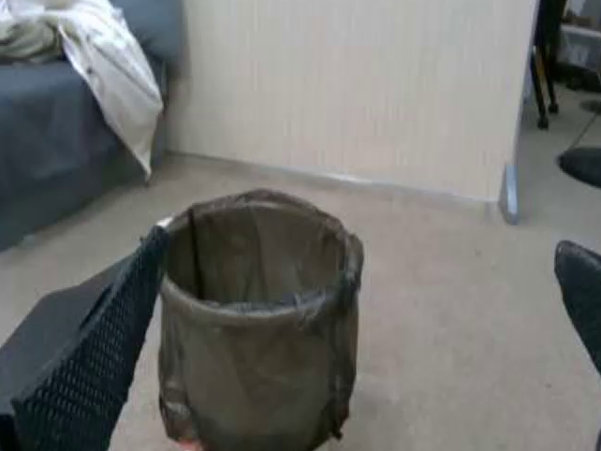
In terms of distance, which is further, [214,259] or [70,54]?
[70,54]

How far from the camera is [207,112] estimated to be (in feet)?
5.30

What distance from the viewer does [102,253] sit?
1.09 m

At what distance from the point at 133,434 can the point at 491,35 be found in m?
1.21

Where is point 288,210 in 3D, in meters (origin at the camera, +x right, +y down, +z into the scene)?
(-0.015, -0.014, 0.632)

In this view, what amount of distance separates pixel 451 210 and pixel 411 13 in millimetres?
451

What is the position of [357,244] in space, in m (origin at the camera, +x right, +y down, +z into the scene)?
(0.069, 0.018, 0.550)

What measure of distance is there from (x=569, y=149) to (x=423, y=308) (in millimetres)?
1295

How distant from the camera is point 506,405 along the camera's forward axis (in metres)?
0.71

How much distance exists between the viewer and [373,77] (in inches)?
56.43

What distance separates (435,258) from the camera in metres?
1.12

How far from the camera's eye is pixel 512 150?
138.2 centimetres

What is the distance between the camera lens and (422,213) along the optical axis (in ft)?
4.38

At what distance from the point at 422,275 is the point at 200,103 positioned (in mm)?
925

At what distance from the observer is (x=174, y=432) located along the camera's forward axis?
0.51 meters

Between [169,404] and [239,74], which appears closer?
[169,404]

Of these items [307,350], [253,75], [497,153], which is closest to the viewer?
[307,350]

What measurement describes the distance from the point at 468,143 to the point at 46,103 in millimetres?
1147

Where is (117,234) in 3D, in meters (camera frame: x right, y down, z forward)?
(-0.454, 0.018, 1.174)

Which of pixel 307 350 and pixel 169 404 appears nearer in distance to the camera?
pixel 307 350

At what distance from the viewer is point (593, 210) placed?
4.682ft

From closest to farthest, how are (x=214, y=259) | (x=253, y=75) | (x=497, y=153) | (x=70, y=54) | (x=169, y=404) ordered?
(x=169, y=404), (x=214, y=259), (x=70, y=54), (x=497, y=153), (x=253, y=75)

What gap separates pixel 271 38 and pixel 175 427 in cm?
115.7
